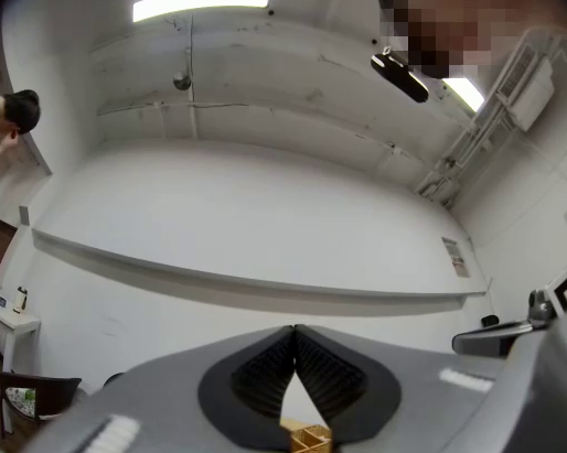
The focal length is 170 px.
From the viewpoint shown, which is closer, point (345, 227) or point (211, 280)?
point (211, 280)

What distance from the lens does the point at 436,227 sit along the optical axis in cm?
170.1

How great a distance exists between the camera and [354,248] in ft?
3.90

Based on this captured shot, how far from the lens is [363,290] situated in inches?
38.72

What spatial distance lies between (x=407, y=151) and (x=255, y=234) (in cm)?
206.5

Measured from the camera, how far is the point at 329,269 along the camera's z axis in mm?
1037

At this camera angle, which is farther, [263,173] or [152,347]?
[263,173]

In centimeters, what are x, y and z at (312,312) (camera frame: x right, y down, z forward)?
(19.2, 56.4, 98.9)

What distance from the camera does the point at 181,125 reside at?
1.66 metres

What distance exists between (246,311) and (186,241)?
1.899ft

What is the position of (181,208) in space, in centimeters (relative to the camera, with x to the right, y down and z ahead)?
(-75.0, -14.4, 112.8)

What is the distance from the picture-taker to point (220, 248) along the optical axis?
0.99m

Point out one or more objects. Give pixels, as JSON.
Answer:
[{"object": "box", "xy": [309, 449]}]

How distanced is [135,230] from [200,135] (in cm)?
138.9

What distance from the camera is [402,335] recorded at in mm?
953

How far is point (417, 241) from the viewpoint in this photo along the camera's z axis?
1.42m

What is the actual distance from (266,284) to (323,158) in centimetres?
165.1

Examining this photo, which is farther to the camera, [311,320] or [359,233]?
[359,233]
